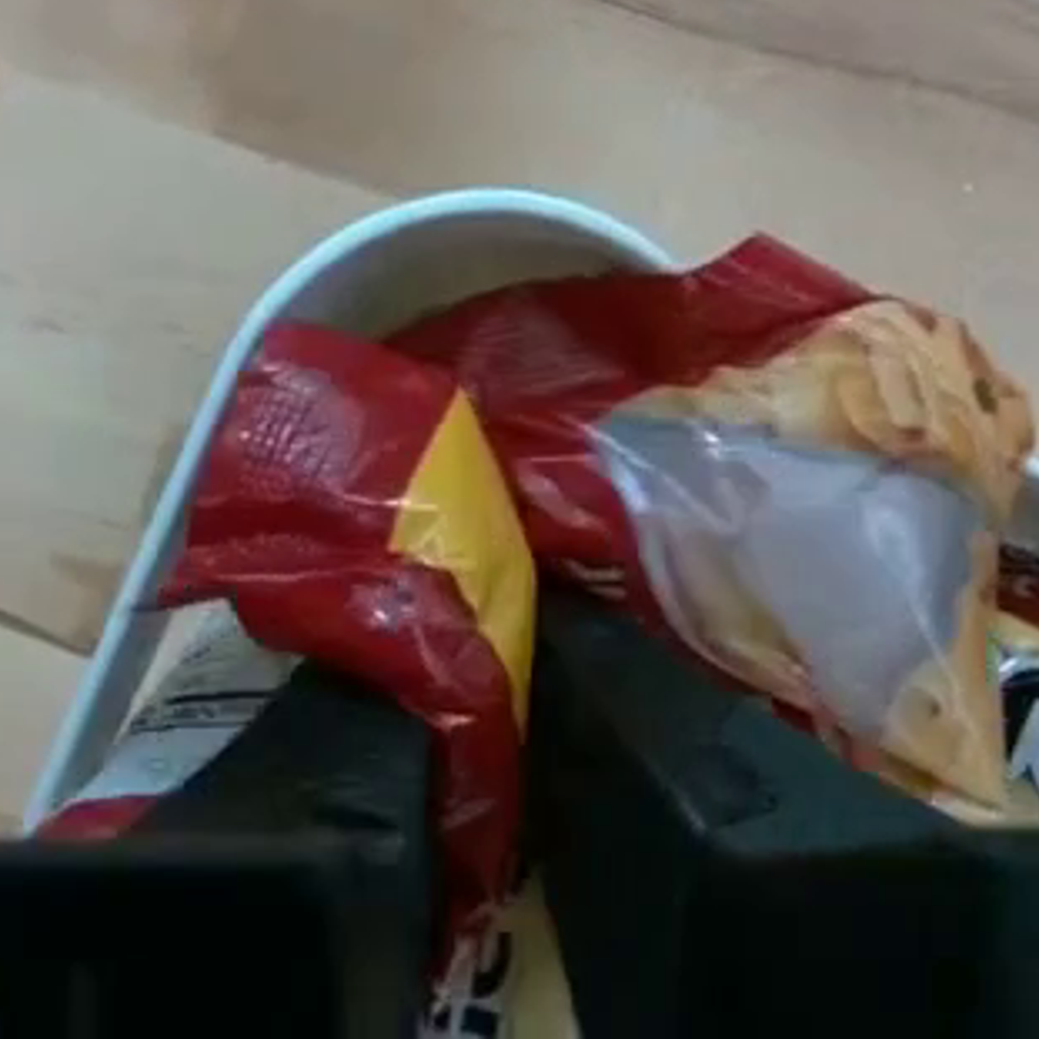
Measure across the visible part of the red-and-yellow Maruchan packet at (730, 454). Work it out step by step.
Real size ≈ 5.5 cm
Edges: (431, 318), (993, 573)
Size in pixels = √((993 - 431)² + (573 - 318)²) = 617 px
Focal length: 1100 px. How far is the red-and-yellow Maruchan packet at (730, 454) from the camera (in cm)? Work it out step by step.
Distance from the camera = focal length · real size / size in pixels = 1100 · 5.5 / 617 = 9.8 cm
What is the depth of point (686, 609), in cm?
9.1
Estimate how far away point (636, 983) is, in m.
0.07
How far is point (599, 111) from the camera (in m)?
0.17
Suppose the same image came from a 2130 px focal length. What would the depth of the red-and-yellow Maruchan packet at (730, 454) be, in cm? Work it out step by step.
Distance from the camera = focal length · real size / size in pixels = 2130 · 5.5 / 617 = 19.0 cm
